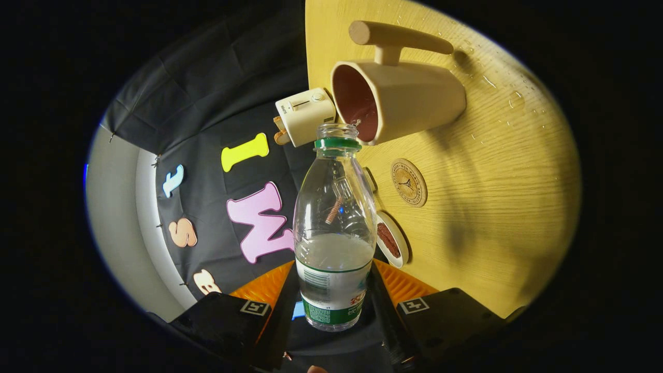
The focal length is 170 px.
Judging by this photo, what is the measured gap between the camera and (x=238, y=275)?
2.038ft

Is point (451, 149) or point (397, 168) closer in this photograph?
point (451, 149)

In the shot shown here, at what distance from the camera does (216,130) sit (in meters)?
0.795

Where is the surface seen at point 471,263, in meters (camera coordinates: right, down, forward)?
(0.215, 0.130, 0.185)

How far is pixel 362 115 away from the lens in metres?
0.143

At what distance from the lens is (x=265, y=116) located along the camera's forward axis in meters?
0.802

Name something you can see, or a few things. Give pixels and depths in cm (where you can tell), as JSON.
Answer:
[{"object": "cream toaster", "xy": [304, 114], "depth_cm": 40.4}, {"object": "cream cup", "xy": [404, 98], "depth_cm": 8.9}, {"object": "round brown coaster", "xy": [409, 182], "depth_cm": 28.7}, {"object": "clear plastic bottle", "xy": [334, 227]}, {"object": "small white dish", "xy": [392, 238]}, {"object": "wooden table", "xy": [492, 196]}]

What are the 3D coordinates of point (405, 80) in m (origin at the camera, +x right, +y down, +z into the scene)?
(0.045, -0.086, 0.081)

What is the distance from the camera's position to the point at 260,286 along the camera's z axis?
0.091m

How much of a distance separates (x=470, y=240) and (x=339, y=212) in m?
0.219

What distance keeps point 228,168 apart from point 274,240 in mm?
480

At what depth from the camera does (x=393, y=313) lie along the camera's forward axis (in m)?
0.064

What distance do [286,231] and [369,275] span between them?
0.606 m

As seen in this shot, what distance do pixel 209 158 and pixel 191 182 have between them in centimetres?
19.8

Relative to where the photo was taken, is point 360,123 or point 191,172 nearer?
point 360,123

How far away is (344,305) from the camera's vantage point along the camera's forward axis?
102mm

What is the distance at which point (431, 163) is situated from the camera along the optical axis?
8.43 inches

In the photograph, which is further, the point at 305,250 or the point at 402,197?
the point at 402,197
